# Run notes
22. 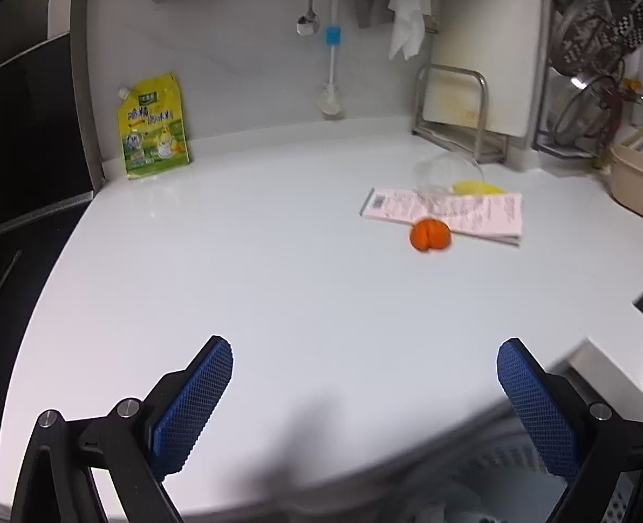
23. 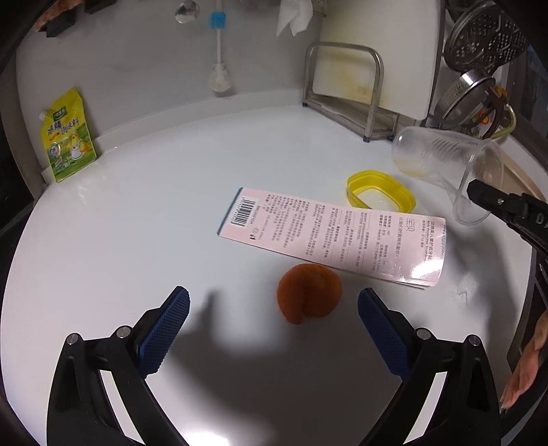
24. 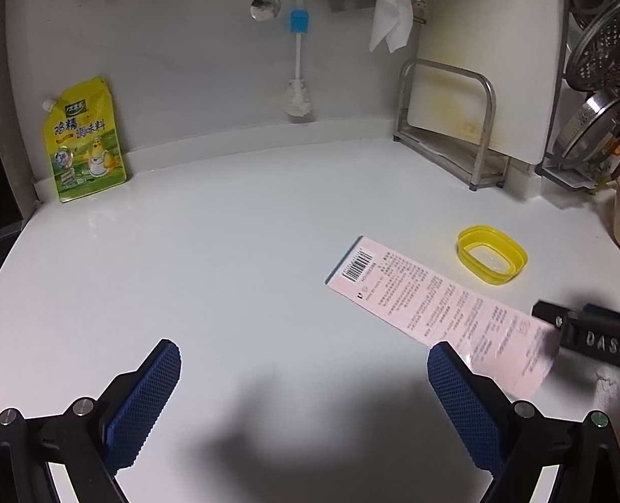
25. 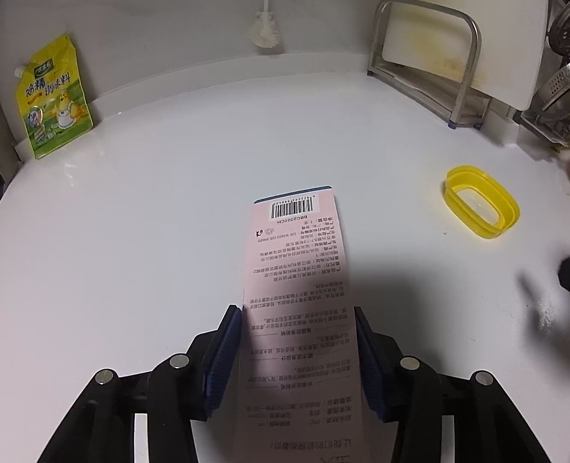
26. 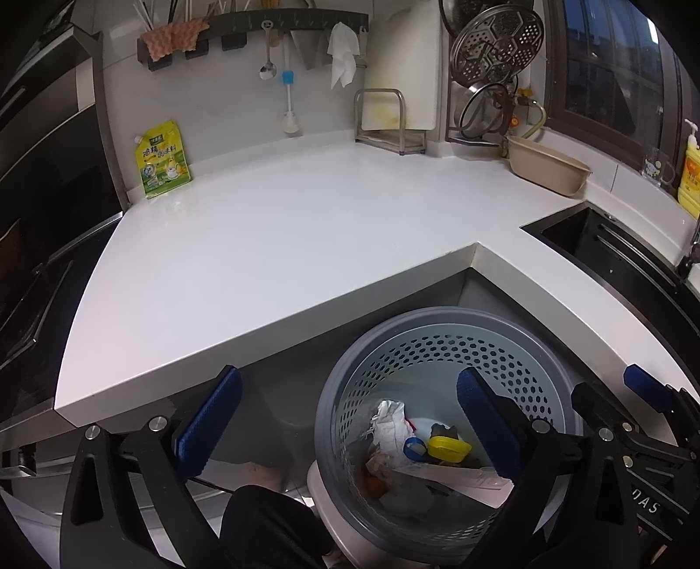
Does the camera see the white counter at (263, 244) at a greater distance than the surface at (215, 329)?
yes
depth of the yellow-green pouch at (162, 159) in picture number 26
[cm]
47.1 cm
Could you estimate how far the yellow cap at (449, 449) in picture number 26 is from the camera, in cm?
34.6 cm
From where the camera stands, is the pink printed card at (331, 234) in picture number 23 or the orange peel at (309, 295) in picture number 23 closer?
the orange peel
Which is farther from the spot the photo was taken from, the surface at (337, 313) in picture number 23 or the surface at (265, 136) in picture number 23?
the surface at (265, 136) in picture number 23
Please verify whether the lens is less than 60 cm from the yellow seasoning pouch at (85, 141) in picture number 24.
yes
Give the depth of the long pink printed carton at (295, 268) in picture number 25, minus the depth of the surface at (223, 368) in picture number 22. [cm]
3.6 cm
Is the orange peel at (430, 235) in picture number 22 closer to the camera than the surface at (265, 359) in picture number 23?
no
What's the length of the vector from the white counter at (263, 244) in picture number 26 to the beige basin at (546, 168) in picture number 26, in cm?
58.4 cm
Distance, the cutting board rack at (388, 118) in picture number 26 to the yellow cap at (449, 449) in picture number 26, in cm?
71.5 cm
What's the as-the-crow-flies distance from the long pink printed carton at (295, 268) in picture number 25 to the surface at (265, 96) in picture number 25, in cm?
27.1 cm
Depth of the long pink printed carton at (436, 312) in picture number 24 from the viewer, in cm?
22.3 cm
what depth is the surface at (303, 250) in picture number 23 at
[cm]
15.8 cm
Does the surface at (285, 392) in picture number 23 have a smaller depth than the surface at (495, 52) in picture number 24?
yes
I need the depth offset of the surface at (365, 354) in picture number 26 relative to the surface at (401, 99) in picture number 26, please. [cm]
-21.6 cm
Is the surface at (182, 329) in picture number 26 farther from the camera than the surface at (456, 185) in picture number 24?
no
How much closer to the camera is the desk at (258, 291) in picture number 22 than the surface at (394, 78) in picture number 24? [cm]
22.0 cm
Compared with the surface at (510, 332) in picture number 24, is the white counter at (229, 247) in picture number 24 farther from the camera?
yes
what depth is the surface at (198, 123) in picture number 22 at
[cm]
55.7 cm
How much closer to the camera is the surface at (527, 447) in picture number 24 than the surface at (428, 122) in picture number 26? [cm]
43.0 cm
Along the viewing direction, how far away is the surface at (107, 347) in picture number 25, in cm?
11.4 cm
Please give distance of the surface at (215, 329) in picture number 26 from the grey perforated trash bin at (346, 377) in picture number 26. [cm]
12.6 cm
